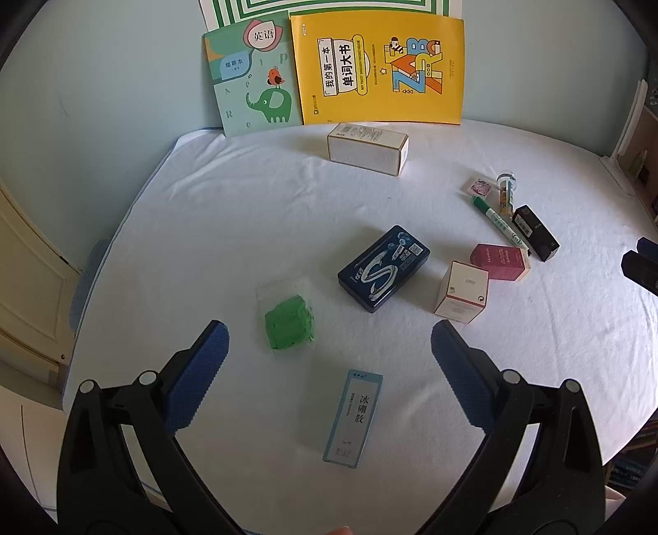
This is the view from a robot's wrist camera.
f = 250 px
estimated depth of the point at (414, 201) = 12.9 in.
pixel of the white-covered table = (246, 214)
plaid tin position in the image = Not in the image.
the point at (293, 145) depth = 16.6 in.
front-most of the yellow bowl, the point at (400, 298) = Not in view.
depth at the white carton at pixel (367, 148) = 13.3 in.
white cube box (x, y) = (462, 291)
